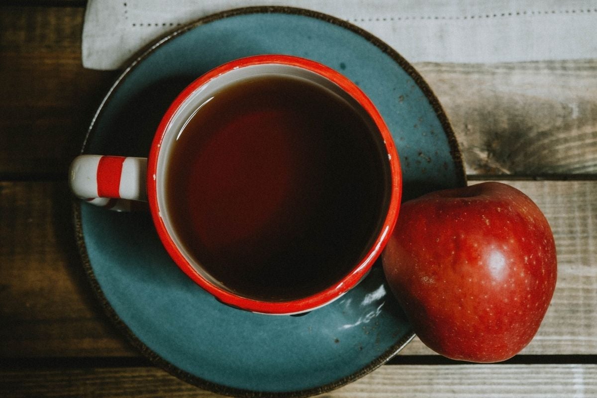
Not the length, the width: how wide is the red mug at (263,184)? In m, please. Somewhere near 0.100 m.
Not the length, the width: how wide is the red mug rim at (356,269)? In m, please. Somewhere near 0.090 m.
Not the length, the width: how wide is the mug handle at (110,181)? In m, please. Somewhere near 0.018 m.
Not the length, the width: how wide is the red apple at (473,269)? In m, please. Somewhere near 0.067 m.
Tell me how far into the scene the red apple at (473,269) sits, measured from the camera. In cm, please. Roughly 22.2 cm.
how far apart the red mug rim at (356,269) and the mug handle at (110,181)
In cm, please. Around 8.9 cm.
